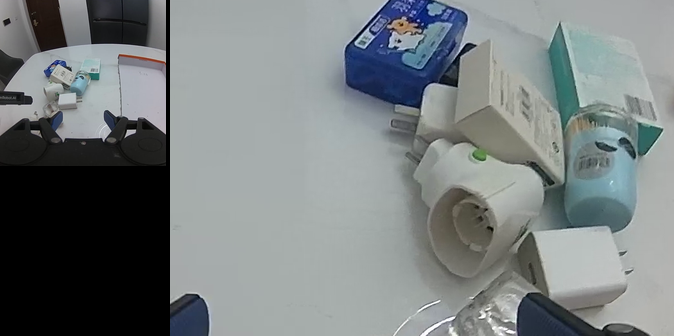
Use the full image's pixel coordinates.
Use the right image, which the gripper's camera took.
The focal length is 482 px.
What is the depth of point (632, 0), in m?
0.440
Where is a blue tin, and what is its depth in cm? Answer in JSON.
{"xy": [406, 43], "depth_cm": 30.2}
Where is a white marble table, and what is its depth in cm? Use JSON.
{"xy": [213, 135], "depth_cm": 29.0}
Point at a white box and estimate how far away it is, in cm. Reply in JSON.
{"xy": [507, 108], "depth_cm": 24.1}
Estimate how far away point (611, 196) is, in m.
0.238
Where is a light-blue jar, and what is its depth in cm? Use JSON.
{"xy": [601, 169], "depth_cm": 24.7}
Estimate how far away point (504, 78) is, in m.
0.255
